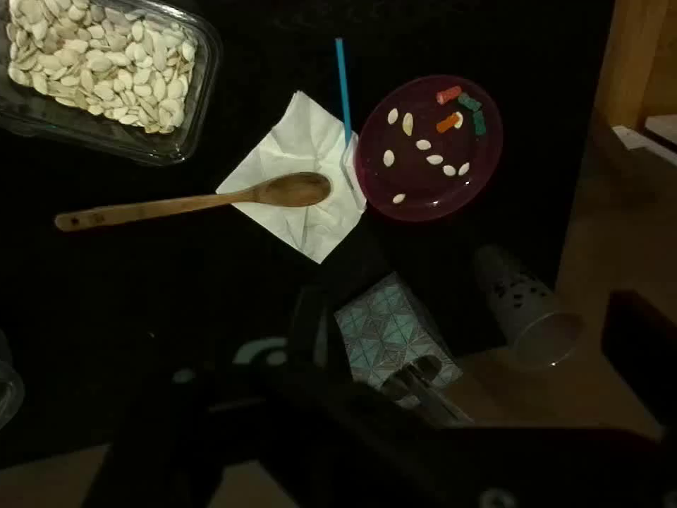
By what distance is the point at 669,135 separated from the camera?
5.134ft

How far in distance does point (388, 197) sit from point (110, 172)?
318 mm

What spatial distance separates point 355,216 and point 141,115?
27.7cm

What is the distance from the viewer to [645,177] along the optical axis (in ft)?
4.312

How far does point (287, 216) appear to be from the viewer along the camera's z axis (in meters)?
0.641

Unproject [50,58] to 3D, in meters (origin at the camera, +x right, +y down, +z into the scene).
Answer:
(-0.255, -0.173, 0.473)

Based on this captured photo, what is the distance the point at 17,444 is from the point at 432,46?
77.4 cm

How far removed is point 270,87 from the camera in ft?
1.800

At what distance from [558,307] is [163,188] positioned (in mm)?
487

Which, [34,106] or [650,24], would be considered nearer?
[34,106]

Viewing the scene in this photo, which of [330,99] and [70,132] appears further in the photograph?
[330,99]

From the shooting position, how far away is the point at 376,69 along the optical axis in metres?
0.561

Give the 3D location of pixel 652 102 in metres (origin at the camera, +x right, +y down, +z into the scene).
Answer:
(1.019, -0.491, 1.633)

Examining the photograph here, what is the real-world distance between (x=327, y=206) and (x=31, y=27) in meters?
0.339

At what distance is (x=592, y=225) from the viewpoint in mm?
1136

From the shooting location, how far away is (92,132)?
483 mm

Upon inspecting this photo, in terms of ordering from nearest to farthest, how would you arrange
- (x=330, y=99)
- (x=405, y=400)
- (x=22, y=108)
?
1. (x=22, y=108)
2. (x=330, y=99)
3. (x=405, y=400)

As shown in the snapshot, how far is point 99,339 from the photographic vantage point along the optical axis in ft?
2.255

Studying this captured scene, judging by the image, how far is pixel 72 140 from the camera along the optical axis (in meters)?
0.475

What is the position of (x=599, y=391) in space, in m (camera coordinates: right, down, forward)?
(0.415, 0.220, 0.804)

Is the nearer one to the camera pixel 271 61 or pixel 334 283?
pixel 271 61

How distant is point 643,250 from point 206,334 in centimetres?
89.2

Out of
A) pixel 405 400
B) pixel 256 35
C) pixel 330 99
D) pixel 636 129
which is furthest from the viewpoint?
pixel 636 129
